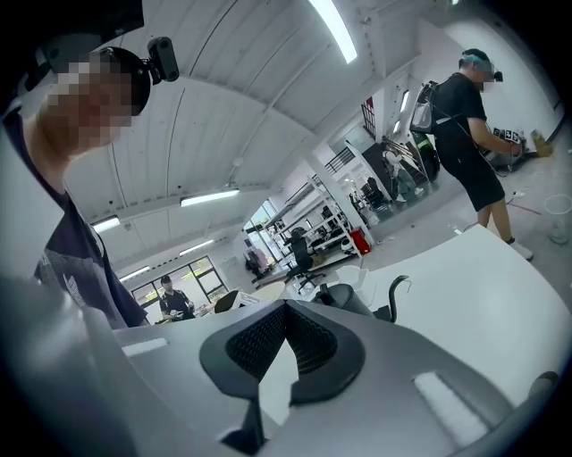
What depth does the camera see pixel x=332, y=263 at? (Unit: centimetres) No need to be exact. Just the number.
307

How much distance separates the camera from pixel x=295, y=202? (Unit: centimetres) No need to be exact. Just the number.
329

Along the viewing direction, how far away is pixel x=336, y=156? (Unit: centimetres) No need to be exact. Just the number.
711

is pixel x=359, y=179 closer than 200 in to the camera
no

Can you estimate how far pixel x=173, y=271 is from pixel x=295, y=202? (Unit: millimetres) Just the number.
4703

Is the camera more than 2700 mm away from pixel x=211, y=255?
yes

